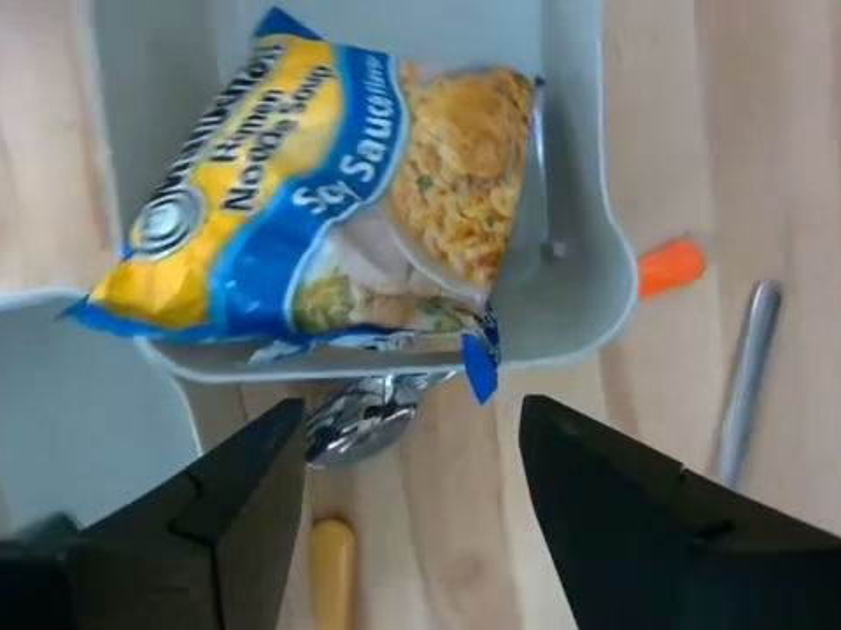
Is a leftward sweep from the image centre the one that risks meeting the white bin @ [587, 279]?
no
Which way should the wrist camera pan, right or left, to push the white bin @ [587, 279] out of the image soonest?
left
